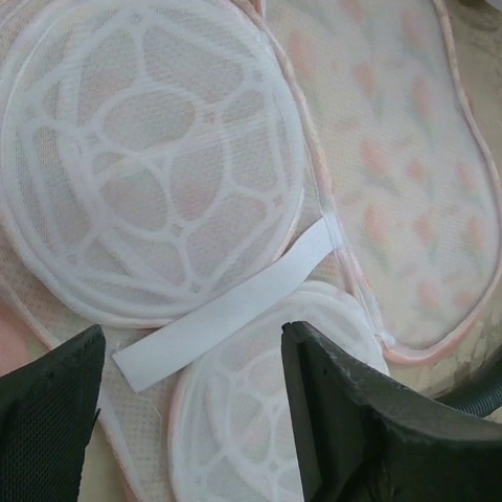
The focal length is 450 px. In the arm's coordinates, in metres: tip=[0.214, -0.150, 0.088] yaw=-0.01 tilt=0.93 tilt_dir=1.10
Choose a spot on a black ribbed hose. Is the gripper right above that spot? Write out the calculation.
Black ribbed hose: at (477, 397)
Spot straight below the gripper: (126, 303)
Error right in the picture ≈ 0.277 m
Error up in the picture ≈ -0.090 m
Picture right, in the arm's axes = (cos(yaw), sin(yaw)) = (cos(-0.01), sin(-0.01)) = (1.000, -0.010)
Picture up, in the arm's axes = (-sin(yaw), cos(yaw)) = (0.010, 1.000)
Move = error right * picture right + error up * picture up = 0.277 * (1.000, -0.010) + (-0.090) * (0.010, 1.000) = (0.276, -0.093) m
New position = tip + move = (0.214, -0.150) + (0.276, -0.093) = (0.490, -0.243) m
Distance to move = sqrt(0.276^2 + (-0.093)^2) = 0.291 m
Lined up (within 0.02 m)? 0.291 >= 0.02, so no
